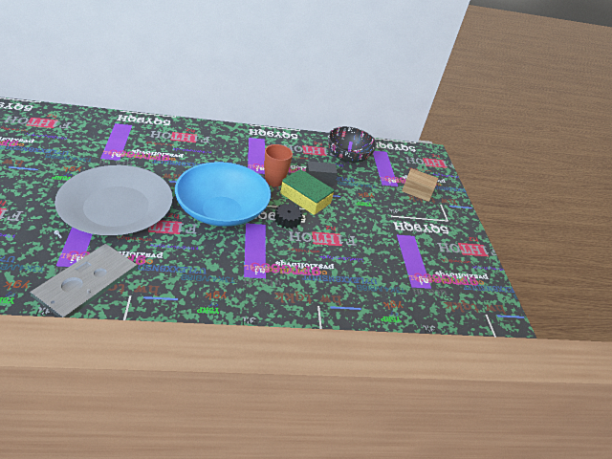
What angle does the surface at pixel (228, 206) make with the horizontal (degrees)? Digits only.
0

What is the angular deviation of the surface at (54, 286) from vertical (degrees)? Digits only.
90

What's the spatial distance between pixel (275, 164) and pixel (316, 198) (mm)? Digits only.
107

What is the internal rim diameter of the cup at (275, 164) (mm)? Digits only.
52

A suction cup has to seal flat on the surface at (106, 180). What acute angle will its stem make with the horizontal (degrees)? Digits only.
65

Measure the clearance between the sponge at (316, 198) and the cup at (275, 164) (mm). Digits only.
9

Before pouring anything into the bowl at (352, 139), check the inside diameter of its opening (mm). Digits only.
106

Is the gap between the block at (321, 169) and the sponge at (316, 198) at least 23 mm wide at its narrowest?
no

